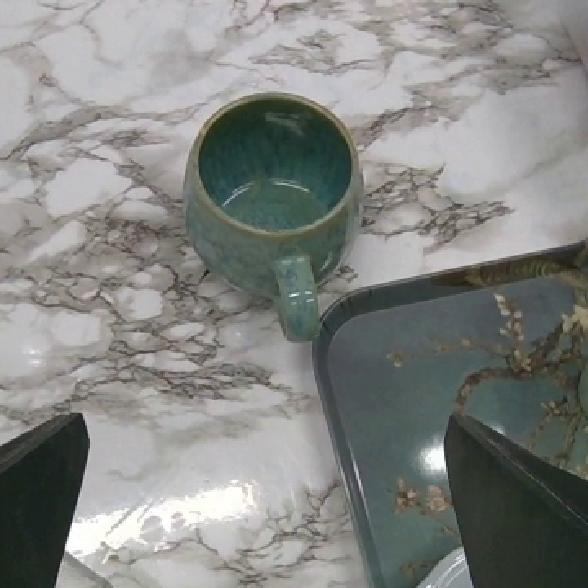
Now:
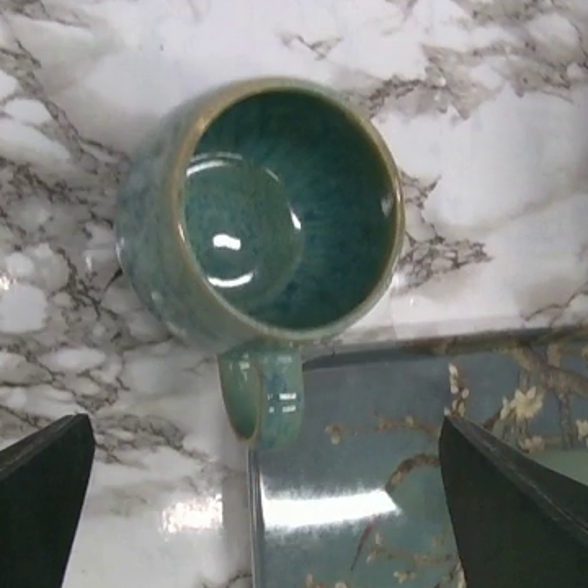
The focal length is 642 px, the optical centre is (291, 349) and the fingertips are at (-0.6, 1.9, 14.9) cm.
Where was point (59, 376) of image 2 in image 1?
[174, 343]
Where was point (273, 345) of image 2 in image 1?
[282, 251]
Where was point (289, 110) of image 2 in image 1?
[281, 129]
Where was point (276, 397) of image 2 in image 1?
[298, 296]
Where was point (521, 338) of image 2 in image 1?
[558, 259]
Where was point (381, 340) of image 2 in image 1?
[416, 279]
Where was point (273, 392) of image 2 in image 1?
[292, 289]
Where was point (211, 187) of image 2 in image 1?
[256, 203]
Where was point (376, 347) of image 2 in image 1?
[405, 281]
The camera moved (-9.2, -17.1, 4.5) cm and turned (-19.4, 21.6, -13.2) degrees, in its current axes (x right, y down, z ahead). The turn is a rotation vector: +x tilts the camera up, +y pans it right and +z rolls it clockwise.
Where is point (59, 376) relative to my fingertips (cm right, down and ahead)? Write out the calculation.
In image 1: (174, 343)
Lens distortion: small
Without the rotation = (174, 343) rotated by (19.4, -21.6, 13.2) degrees = (-96, 27)
Shift in y = 27 - 376 = -349 px
Pixels from centre = 27 - 349 = -322 px
Depth = (focal length × move down - pixels from centre × move ahead) / shift = (642 × (-17.1) - (-322) × 4.5) / (-349) = (-10978.2 - (-1449)) / (-349) = -9529.2 / (-349) = 27.3 cm
Right of the camera = (x - centre x) × depth / focal length = (59 - 291) × 27.3 / 642 = -9.9 cm
Down from the camera = (y - centre y) × depth / focal length = (376 - 349) × 27.3 / 642 = 1.1 cm
Offset = (right, down, depth) - fingertips = (-9.9, 1.1, 27.3) - (-0.6, 1.9, 14.9) = (-9.3, -0.8, 12.4) cm
Between the fingers? no
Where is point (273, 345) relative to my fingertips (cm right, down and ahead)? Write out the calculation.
In image 1: (282, 251)
Lens distortion: small
Without the rotation = (282, 251) rotated by (19.4, -21.6, 13.2) degrees = (66, -44)
Shift in y = -44 - 345 = -389 px
Pixels from centre = -44 - 349 = -393 px
Depth = (focal length × move down - pixels from centre × move ahead) / shift = (642 × (-17.1) - (-393) × 4.5) / (-389) = (-10978.2 - (-1768.5)) / (-389) = -9209.7 / (-389) = 23.7 cm
Right of the camera = (x - centre x) × depth / focal length = (273 - 291) × 23.7 / 642 = -0.7 cm
Down from the camera = (y - centre y) × depth / focal length = (345 - 349) × 23.7 / 642 = -0.1 cm
Offset = (right, down, depth) - fingertips = (-0.7, -0.1, 23.7) - (-0.6, 1.9, 14.9) = (-0.1, -2.0, 8.8) cm
Between the fingers? no
